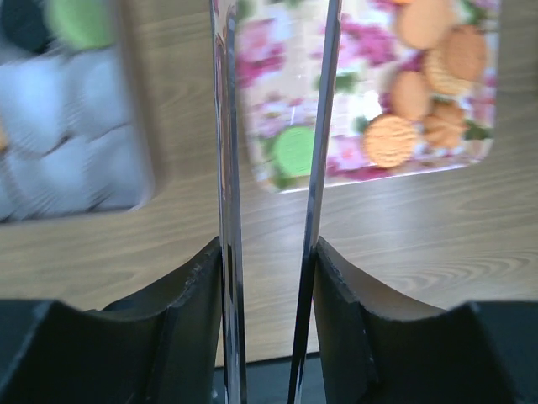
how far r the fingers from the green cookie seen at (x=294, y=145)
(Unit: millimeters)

165 millimetres

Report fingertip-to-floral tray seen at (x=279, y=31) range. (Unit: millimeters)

207 millimetres

